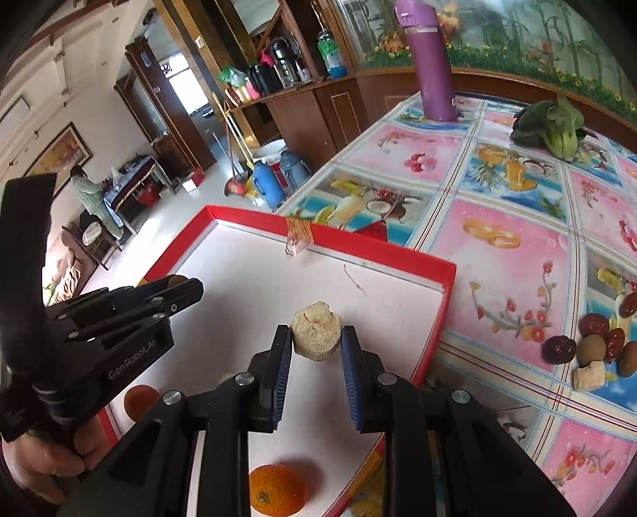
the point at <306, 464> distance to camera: 10.7 cm
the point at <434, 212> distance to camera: 20.2 cm
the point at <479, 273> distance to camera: 15.2 cm
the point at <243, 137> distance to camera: 179.5 cm
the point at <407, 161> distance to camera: 26.7 cm
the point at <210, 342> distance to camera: 17.6 cm
